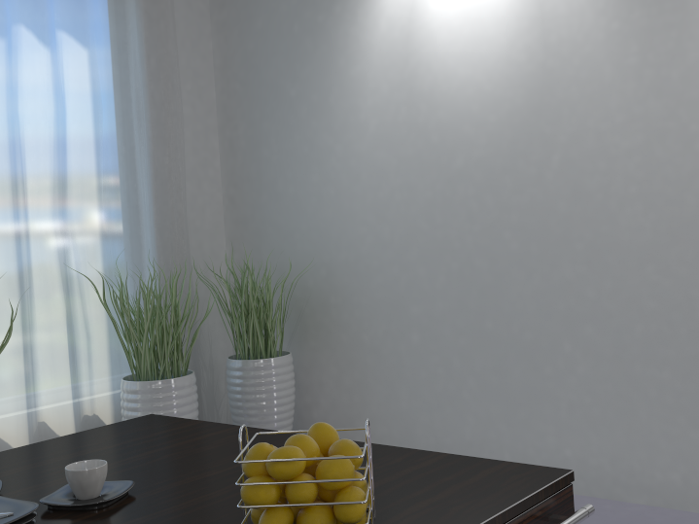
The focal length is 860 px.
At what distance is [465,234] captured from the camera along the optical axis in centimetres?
449

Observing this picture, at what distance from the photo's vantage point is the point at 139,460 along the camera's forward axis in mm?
1931

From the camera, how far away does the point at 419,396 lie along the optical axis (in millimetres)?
4749

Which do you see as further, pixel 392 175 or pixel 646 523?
pixel 392 175

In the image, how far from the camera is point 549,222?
4186mm

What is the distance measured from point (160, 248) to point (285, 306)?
86 centimetres

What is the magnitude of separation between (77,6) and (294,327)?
2246 millimetres

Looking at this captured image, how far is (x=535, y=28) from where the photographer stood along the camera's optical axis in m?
4.16

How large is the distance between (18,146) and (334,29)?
1.87 m

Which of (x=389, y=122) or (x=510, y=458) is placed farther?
(x=389, y=122)

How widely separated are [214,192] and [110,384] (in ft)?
4.74

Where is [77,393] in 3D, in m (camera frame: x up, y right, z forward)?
(-0.71, -1.47, 4.67)

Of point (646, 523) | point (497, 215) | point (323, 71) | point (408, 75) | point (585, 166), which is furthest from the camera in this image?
point (323, 71)

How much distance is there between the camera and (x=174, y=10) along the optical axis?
5318mm

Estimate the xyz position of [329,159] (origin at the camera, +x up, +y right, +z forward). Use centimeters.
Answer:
(60, -12, 505)

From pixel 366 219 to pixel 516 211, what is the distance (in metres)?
0.96

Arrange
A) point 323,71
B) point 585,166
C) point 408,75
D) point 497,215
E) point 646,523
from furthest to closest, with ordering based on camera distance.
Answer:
1. point 323,71
2. point 408,75
3. point 497,215
4. point 585,166
5. point 646,523

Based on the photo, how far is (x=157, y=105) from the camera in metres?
5.18

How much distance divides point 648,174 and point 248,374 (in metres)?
2.39

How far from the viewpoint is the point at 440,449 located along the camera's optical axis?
4684mm

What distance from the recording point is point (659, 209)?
3.85 meters

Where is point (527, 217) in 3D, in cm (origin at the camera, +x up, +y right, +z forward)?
(22, 88, 426)

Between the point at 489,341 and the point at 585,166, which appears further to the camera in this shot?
the point at 489,341
